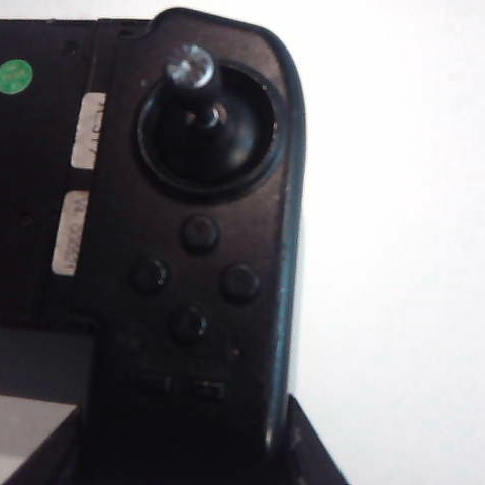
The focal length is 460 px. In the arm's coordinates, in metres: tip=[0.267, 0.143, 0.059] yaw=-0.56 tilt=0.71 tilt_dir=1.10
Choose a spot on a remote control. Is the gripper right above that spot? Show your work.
Remote control: pixel (103, 169)
Spot straight below the gripper: (191, 419)
Error right in the picture ≈ -0.021 m
Error up in the picture ≈ 0.054 m
Picture right, in the arm's axes = (cos(yaw), sin(yaw)) = (cos(-0.56), sin(-0.56)) = (0.847, -0.531)
Picture up, in the arm's axes = (-sin(yaw), cos(yaw)) = (0.531, 0.847)
Move = error right * picture right + error up * picture up = -0.021 * (0.847, -0.531) + 0.054 * (0.531, 0.847) = (0.011, 0.057) m
Goal = tip + move = (0.267, 0.143) + (0.011, 0.057) = (0.278, 0.200) m
Distance to move = sqrt(0.011^2 + 0.057^2) = 0.058 m
Lined up (within 0.02 m)? 0.058 >= 0.02, so no
